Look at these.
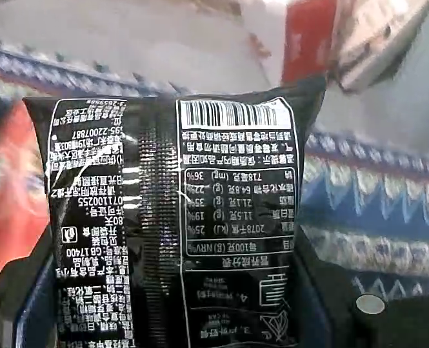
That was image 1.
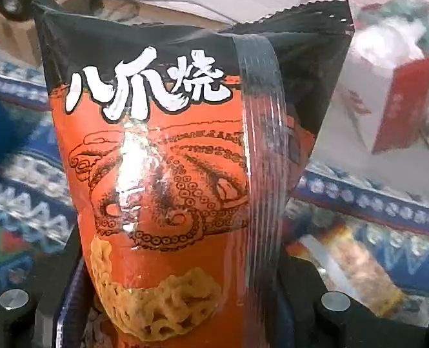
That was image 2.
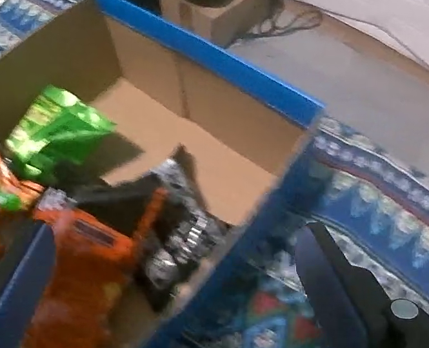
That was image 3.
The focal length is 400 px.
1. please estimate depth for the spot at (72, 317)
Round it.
24 centimetres
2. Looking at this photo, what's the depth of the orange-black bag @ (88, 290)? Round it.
24 centimetres
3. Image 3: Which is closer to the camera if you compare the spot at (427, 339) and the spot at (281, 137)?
The spot at (427, 339)
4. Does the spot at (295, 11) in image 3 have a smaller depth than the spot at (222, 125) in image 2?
No
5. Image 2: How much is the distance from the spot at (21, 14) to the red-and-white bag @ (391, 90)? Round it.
80 centimetres
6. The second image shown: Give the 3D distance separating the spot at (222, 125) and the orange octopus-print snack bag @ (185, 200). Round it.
2 centimetres
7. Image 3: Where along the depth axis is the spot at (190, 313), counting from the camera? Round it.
24 centimetres
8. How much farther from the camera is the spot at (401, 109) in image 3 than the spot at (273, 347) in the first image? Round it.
72 centimetres
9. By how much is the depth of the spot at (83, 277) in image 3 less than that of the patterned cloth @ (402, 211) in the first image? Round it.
6 centimetres
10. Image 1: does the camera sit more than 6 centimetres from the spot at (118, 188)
Yes
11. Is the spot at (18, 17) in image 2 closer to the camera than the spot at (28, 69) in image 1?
No
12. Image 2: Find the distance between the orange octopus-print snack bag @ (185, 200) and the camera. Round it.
8 centimetres
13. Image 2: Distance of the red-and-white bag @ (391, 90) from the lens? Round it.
62 centimetres
